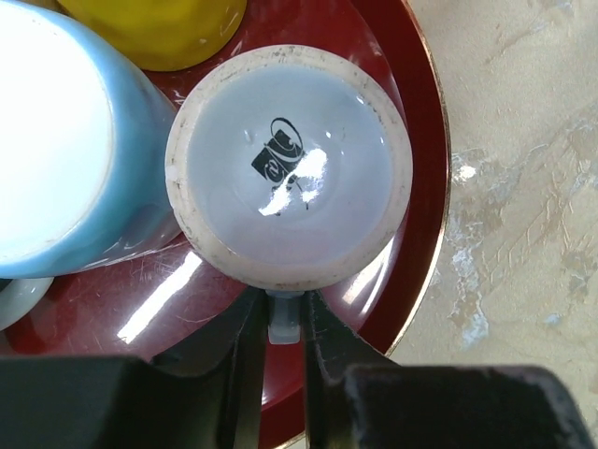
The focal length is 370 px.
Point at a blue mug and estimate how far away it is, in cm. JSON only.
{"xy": [64, 139], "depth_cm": 9.7}
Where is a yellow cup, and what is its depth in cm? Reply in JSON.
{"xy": [159, 28], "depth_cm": 14.8}
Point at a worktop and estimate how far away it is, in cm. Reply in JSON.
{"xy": [523, 206], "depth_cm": 20.7}
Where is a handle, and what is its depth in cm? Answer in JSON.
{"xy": [284, 323], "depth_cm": 12.4}
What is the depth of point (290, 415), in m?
0.182
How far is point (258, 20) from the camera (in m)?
0.191
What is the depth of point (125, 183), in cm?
10.3
